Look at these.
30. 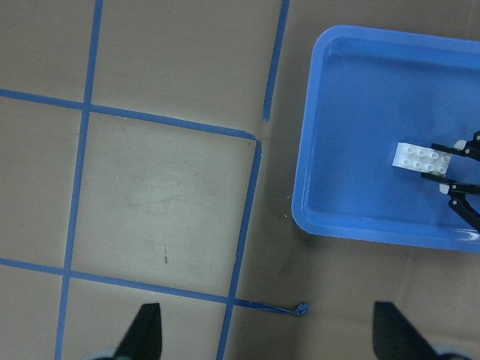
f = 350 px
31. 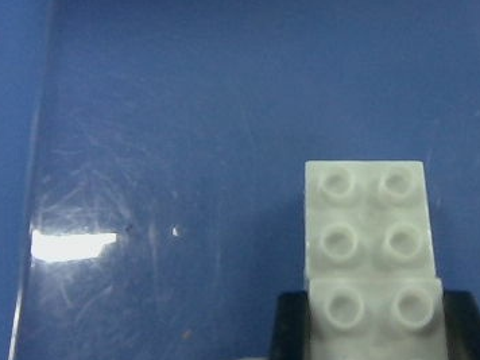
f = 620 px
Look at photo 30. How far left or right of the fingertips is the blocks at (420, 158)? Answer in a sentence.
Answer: The arm's lateral step to align the jaws with the blocks at (420, 158) is 8.7 inches to the right.
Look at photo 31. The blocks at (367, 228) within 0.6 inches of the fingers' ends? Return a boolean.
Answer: False
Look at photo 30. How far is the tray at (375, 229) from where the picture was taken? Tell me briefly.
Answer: The depth of the tray at (375, 229) is 18.4 inches.
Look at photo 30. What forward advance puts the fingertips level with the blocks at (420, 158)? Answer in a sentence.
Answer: Looking down the gripper's axis, the fingertips are behind the blocks at (420, 158) by 11.9 inches.
